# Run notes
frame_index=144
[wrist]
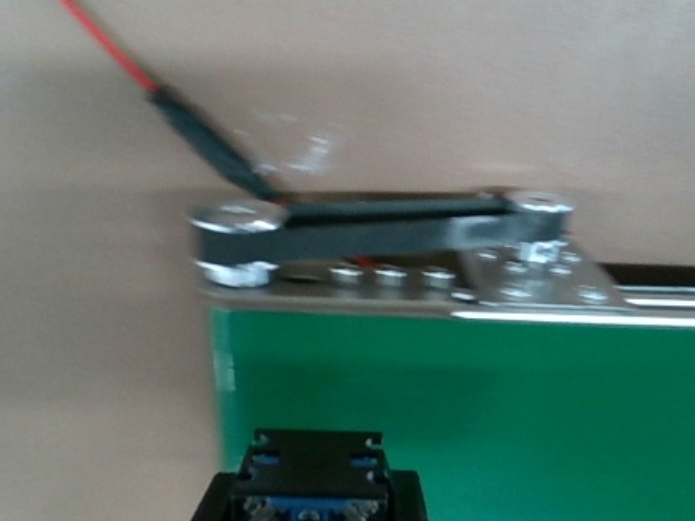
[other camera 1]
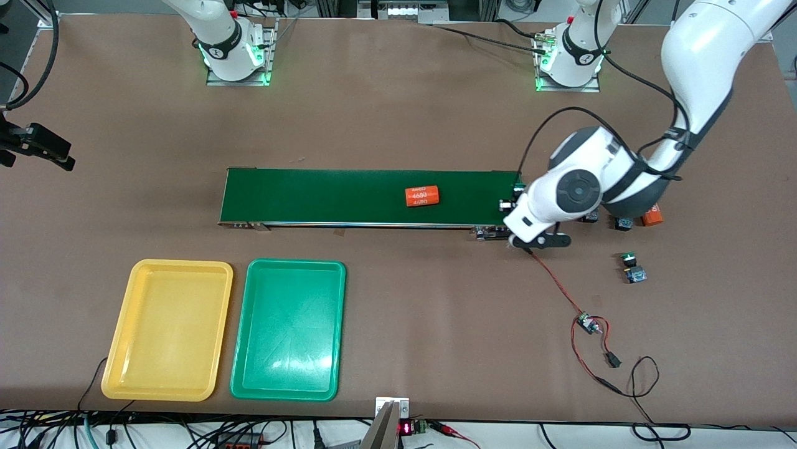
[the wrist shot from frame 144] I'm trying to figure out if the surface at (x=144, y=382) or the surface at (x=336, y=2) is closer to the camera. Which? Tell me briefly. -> The surface at (x=336, y=2), I think.
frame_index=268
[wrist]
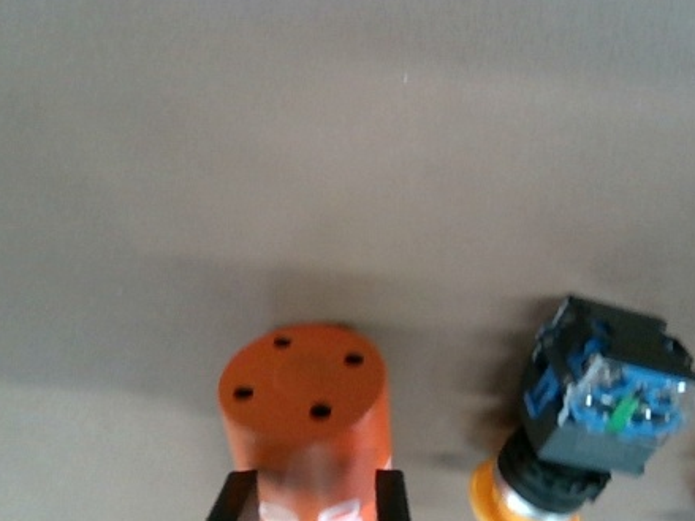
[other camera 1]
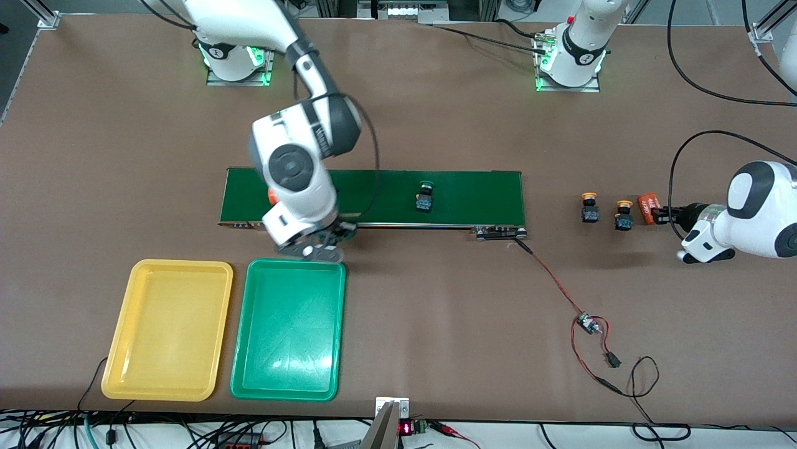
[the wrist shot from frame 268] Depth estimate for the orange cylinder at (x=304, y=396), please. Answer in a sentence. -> The orange cylinder at (x=304, y=396) sits about 15.5 cm away.
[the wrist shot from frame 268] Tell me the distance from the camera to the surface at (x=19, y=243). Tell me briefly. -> Roughly 16.5 cm.
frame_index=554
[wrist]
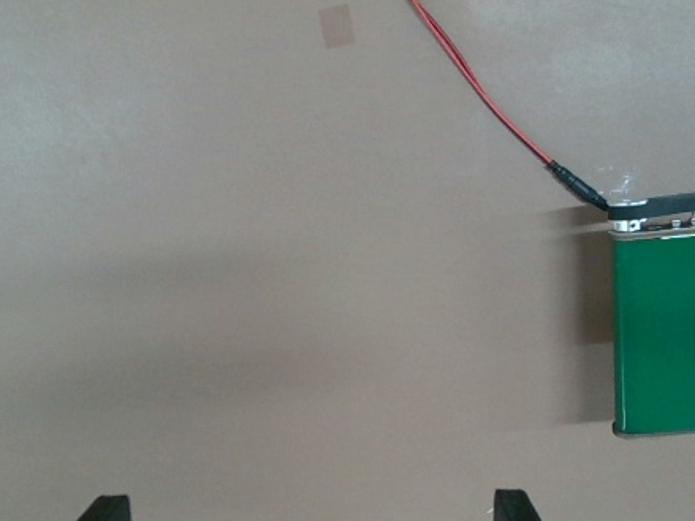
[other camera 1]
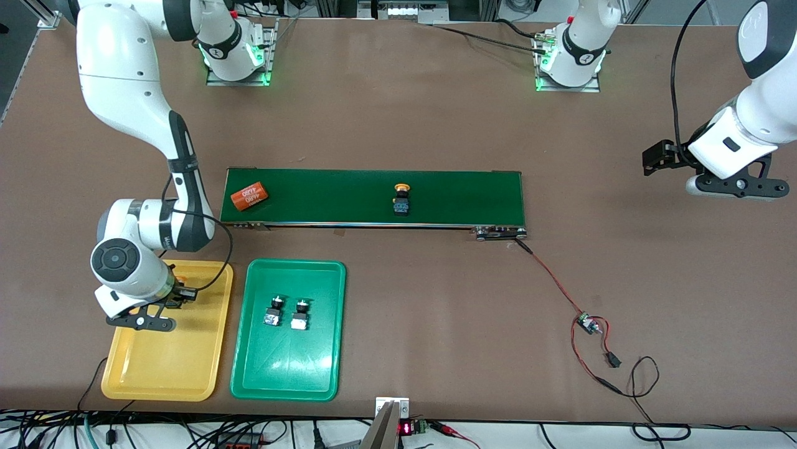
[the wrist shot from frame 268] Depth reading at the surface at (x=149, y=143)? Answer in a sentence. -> The depth is 14.9 cm.
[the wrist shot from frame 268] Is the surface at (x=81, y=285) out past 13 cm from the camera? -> yes
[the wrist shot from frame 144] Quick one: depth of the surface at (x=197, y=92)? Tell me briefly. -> Depth: 23.2 cm.
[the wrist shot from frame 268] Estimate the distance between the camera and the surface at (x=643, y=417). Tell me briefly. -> About 16.3 cm from the camera.
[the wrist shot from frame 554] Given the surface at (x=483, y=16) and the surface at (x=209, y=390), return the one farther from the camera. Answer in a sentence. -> The surface at (x=209, y=390) is further.
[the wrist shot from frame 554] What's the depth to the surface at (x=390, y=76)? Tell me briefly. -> About 48.5 cm.
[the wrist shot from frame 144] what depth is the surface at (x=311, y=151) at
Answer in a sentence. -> The camera is 23.9 cm from the surface at (x=311, y=151).
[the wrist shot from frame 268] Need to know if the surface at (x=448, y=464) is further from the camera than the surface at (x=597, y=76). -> yes
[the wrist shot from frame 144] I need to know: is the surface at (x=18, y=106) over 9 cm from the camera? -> yes
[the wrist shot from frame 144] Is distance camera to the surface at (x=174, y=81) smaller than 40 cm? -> yes
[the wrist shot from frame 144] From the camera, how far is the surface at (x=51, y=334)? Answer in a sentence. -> The camera is 27.2 cm from the surface at (x=51, y=334).
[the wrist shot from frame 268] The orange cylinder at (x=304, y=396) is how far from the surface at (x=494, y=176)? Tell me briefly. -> Somewhere around 7.3 cm.
